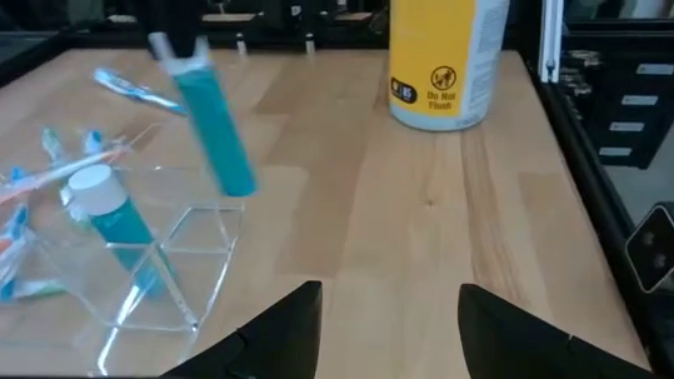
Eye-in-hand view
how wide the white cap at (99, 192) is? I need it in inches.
Probably around 1.0in.
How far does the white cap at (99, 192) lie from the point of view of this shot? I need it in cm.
The white cap at (99, 192) sits about 22.1cm away.
